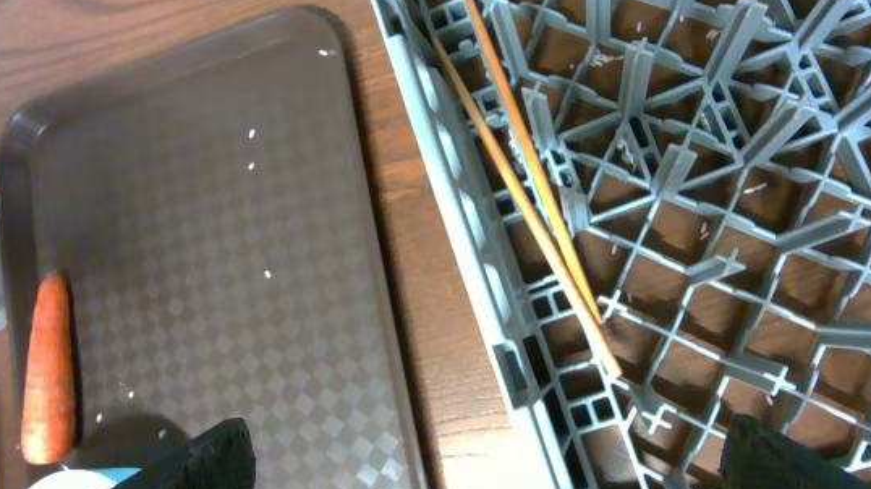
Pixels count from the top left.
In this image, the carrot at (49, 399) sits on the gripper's left.
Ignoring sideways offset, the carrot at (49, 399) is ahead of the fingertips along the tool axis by 22 centimeters.
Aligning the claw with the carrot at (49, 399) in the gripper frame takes 32 centimeters to the left and 17 centimeters down.
